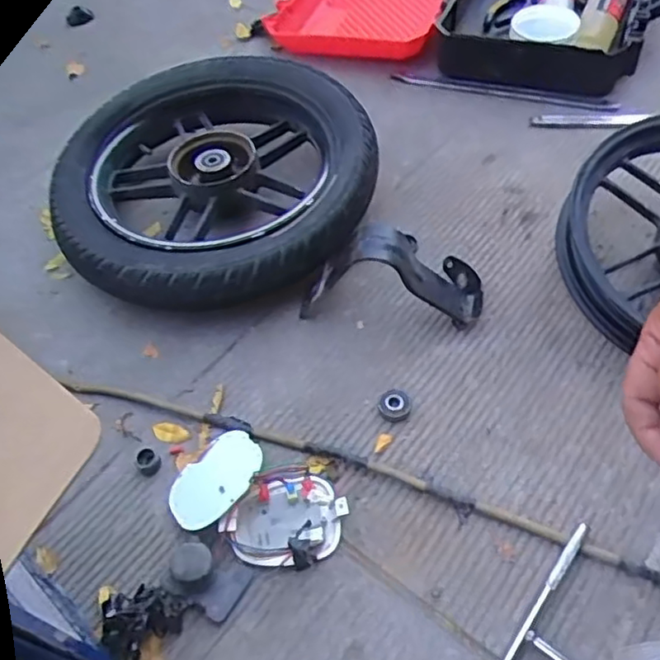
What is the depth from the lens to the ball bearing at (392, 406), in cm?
55.7
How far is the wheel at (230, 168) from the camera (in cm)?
69.0
